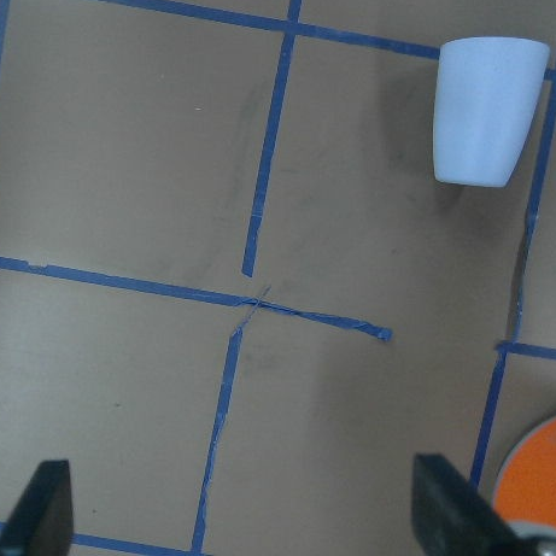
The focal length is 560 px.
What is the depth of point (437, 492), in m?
0.130
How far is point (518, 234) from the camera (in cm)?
49.3
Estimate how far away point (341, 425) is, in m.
0.505
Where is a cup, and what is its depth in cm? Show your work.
Pixel: (490, 76)
Edges: (480, 185), (496, 37)
Size in pixels = √((496 - 480)² + (185 - 37)²) = 149 px
Actual size ≈ 10.8 cm
Depth = focal length × actual size / size in pixels = 560 × 10.8 / 149 = 40.6 cm
